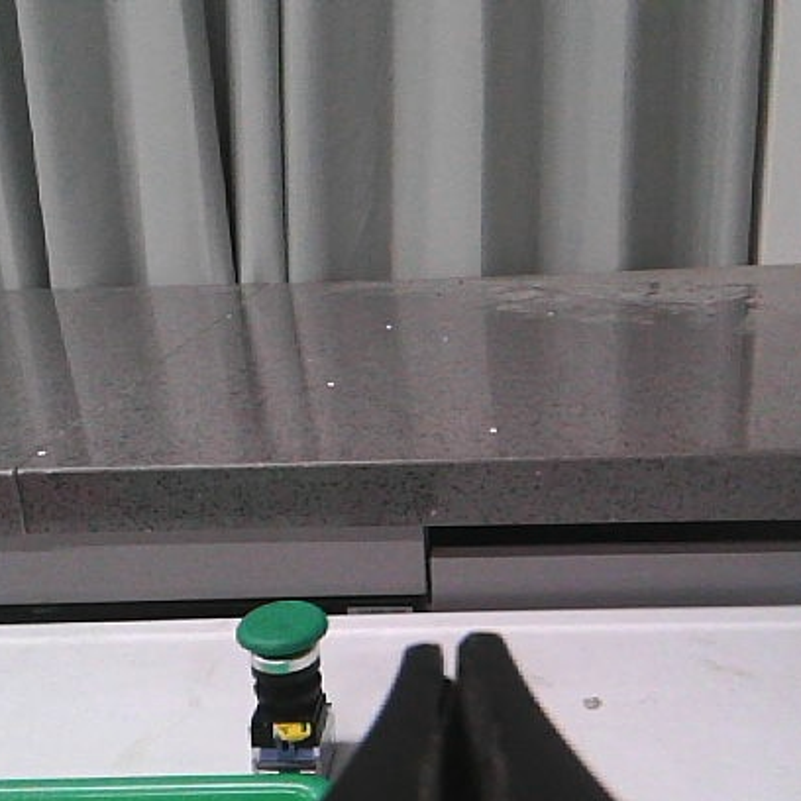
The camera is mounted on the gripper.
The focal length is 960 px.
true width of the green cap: 3.8 centimeters.
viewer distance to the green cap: 40.6 centimeters.
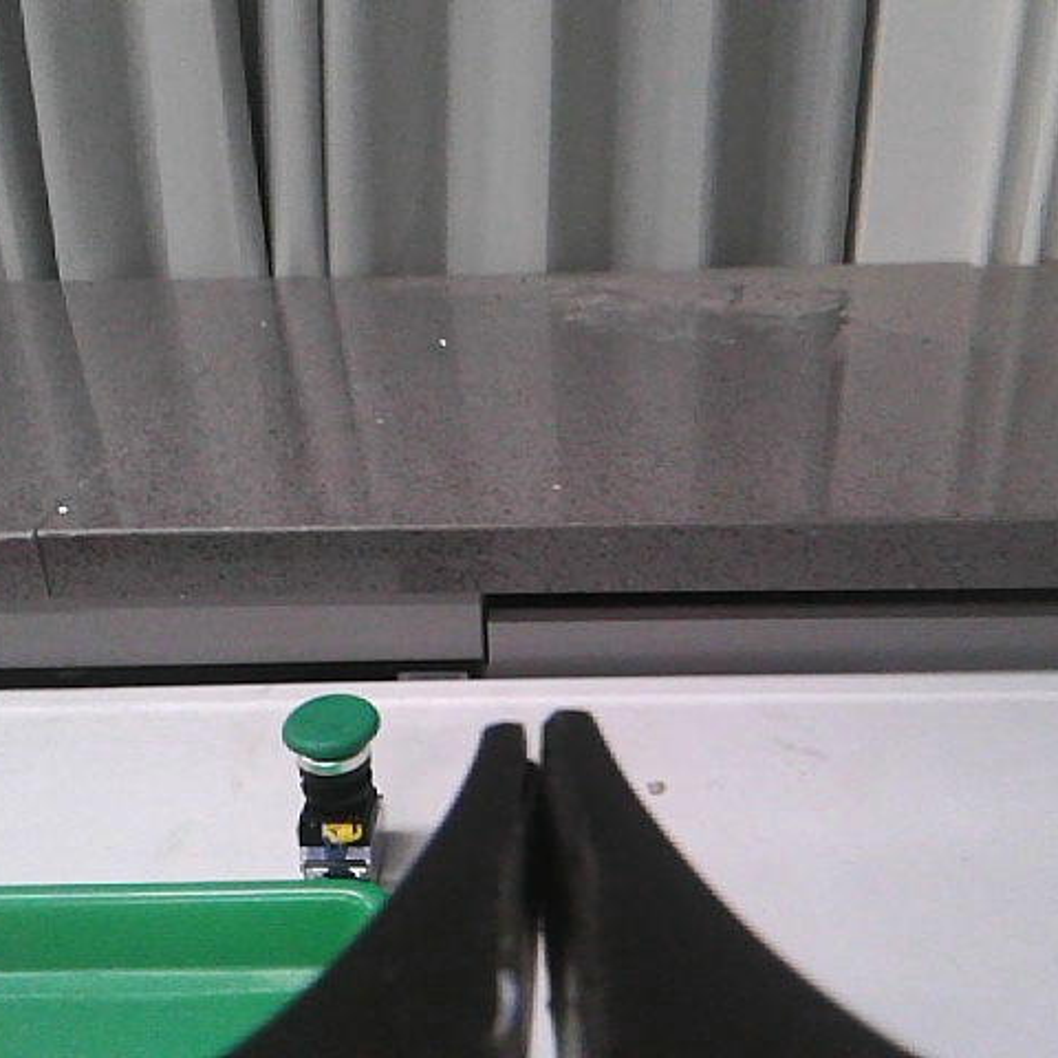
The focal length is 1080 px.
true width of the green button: 3.8 centimeters.
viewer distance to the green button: 42.9 centimeters.
